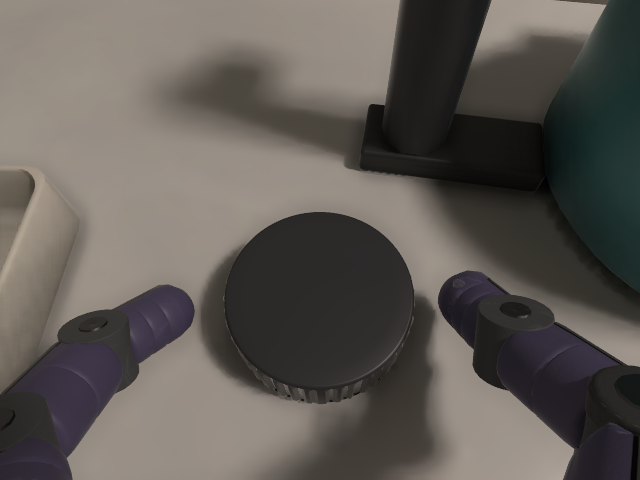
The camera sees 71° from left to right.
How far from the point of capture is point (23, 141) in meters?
0.198

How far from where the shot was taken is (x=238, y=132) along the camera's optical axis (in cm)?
19.8

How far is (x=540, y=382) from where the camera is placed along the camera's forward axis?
0.301ft

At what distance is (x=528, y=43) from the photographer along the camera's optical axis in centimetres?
22.3

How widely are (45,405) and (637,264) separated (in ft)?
0.537

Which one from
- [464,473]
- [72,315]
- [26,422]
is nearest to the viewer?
[26,422]

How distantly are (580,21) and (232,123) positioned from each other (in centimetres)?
18.5

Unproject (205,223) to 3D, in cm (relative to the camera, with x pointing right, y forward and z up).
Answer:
(-4.5, 17.6, 0.6)

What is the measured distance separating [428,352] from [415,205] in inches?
2.30

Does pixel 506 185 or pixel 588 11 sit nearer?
pixel 506 185

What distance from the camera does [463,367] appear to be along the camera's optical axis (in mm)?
147

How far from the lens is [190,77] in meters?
0.216

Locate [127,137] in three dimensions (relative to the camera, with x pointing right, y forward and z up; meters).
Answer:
(-0.085, 0.198, 0.045)

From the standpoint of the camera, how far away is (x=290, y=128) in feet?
0.652

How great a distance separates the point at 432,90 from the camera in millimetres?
146

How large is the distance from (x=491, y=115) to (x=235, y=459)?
171 mm

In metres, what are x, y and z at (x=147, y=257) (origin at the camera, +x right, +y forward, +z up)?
(-0.065, 0.169, -0.007)

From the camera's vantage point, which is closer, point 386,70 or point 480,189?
point 480,189

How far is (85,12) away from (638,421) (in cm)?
28.9

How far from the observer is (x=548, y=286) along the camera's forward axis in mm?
160

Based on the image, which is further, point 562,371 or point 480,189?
point 480,189

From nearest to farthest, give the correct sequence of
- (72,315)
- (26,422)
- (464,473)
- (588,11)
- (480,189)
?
1. (26,422)
2. (464,473)
3. (72,315)
4. (480,189)
5. (588,11)
